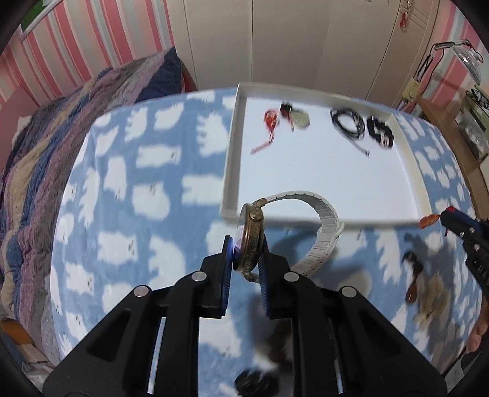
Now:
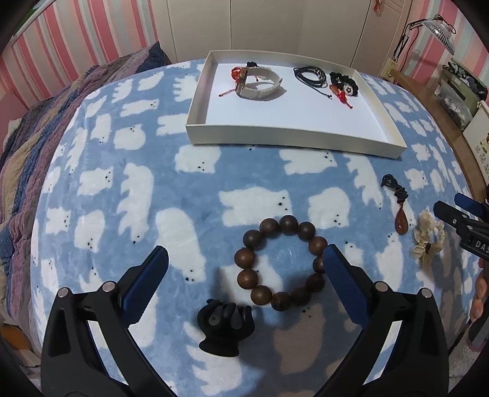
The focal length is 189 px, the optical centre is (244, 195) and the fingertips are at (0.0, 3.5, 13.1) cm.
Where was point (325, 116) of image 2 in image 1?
[362, 186]
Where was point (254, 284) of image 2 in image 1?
[281, 359]
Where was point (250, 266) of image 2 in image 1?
[279, 348]
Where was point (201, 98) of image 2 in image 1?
[231, 162]
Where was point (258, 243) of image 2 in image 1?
[287, 329]
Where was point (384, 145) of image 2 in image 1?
[415, 222]
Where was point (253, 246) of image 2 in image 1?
[283, 333]
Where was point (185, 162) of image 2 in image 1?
[219, 244]
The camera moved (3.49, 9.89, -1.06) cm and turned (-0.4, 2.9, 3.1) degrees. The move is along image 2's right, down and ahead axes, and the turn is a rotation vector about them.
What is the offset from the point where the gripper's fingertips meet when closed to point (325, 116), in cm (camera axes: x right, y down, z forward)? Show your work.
Same point in image 1: (362, 186)
Lens distortion: too large to triangulate
Depth ≈ 27.2 cm
Right of the camera ≈ 13.3 cm
Down from the camera ≈ -13.2 cm
Offset = (right, down, depth) − fingertips = (13.3, -13.2, 27.2) − (0.0, 3.5, 13.1) = (13.3, -16.7, 14.1) cm
If I closed now, would that point be between the fingertips? no
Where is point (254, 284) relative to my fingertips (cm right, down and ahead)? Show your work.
Same point in image 1: (281, 359)
Lens distortion: too large to triangulate
Depth ≈ 16.1 cm
Right of the camera ≈ 0.9 cm
Down from the camera ≈ 8.2 cm
Offset = (right, down, depth) − fingertips = (0.9, 8.2, 16.1) − (0.0, 3.5, 13.1) = (0.9, 4.7, 3.0) cm
If I closed now, would that point be between the fingertips? no
